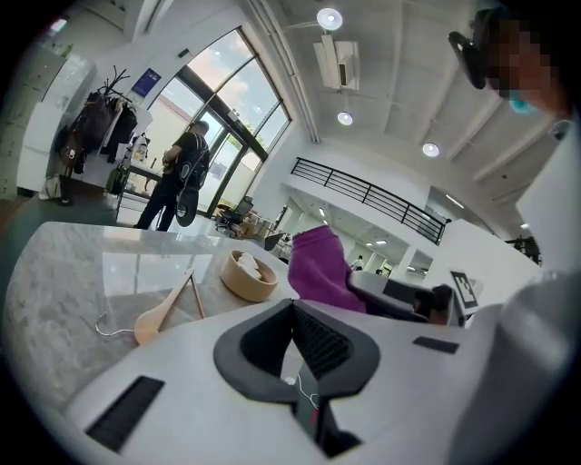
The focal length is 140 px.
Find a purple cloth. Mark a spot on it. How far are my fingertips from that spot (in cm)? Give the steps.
Where the fingertips would meet: at (298, 294), depth ≈ 11.0 cm
Purple cloth: at (320, 272), depth ≈ 13.6 cm
Forward = object depth - fingertip depth = 13.6 - 11.0 = 2.6 cm
Right of the fingertips ≈ 2.4 cm
Down from the fingertips ≈ -1.2 cm
Distance = sqrt(forward^2 + right^2 + down^2) = sqrt(2.6^2 + 2.4^2 + (-1.2)^2) = 3.7 cm
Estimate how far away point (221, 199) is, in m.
3.90
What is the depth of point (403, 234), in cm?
383.1
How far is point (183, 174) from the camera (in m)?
1.12
